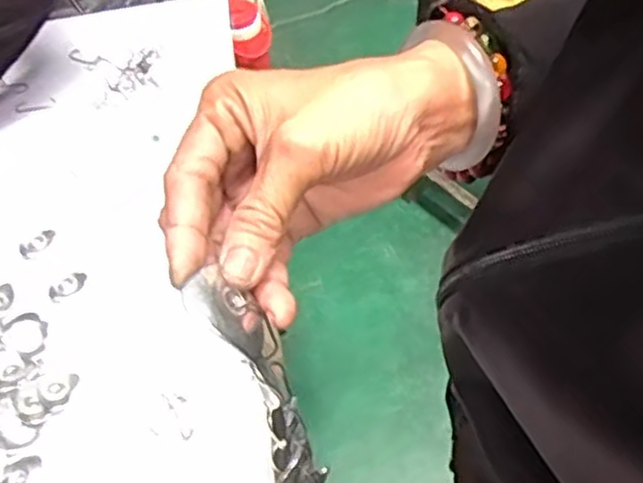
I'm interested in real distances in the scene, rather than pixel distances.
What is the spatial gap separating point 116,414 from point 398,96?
15.27 inches

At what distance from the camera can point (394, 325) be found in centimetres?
140.5

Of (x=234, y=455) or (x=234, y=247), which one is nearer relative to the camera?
(x=234, y=247)

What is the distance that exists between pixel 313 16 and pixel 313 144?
6.326 ft

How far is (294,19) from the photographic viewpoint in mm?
2026

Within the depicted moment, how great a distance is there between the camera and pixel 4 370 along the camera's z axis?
575 mm

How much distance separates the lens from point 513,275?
10.12 inches

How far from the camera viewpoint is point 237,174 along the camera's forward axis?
279 millimetres

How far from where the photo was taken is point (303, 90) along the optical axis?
0.263 m

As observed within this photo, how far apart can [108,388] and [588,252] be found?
0.428 m

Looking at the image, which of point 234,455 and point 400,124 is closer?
point 400,124

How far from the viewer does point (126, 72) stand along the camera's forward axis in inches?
31.18

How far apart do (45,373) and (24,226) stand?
0.519 feet

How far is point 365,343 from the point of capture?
4.459ft

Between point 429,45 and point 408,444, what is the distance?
1.110 m

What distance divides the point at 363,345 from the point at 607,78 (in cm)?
112.4

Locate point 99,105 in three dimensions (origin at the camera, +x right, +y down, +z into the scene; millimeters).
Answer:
(-240, -146, 778)

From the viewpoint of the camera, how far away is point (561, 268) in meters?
0.245

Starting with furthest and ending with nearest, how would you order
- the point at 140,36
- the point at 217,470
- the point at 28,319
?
the point at 140,36 > the point at 28,319 > the point at 217,470

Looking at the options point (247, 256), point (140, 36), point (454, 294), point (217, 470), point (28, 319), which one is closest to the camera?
point (247, 256)

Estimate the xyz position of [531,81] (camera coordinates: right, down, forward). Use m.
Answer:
(0.087, -0.066, 0.293)

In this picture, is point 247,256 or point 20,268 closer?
point 247,256

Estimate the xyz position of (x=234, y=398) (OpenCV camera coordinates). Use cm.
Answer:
(-6.7, 12.1, 55.4)
